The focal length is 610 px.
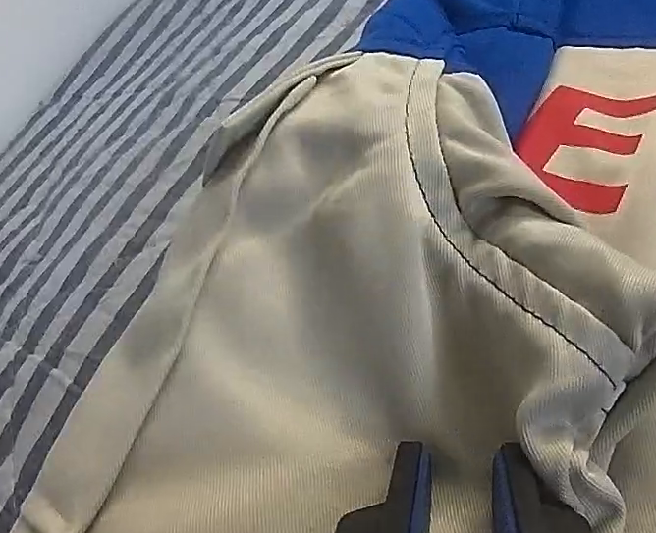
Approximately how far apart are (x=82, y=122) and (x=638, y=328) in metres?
0.439

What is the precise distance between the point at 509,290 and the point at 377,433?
1.58 inches

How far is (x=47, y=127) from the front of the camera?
0.456 metres

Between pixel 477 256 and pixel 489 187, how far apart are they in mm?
16

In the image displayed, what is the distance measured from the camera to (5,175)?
43.2cm

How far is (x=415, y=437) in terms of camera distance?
4.67 inches

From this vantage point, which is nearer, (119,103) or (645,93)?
(645,93)

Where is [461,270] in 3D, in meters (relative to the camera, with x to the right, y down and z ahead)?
(0.026, 0.001, 0.119)

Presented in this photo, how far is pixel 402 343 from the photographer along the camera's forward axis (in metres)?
0.123

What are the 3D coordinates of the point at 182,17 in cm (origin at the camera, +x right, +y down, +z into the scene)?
(-13.5, -21.7, 49.7)

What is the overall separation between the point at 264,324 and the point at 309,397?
0.88 inches

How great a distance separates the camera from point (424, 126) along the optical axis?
0.464 ft

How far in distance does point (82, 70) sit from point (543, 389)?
1.645ft

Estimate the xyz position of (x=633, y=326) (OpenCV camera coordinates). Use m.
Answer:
(0.057, 0.011, 0.104)

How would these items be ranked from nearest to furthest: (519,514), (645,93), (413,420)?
(519,514), (413,420), (645,93)

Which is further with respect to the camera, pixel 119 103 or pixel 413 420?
pixel 119 103

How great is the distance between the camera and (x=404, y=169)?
13.6cm

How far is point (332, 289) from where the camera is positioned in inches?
5.36

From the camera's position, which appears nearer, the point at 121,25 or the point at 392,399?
the point at 392,399

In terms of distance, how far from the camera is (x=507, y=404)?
109mm

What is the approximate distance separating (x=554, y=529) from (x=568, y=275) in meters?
0.050

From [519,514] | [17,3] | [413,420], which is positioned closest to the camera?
[519,514]

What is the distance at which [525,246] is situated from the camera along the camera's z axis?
11.7 centimetres
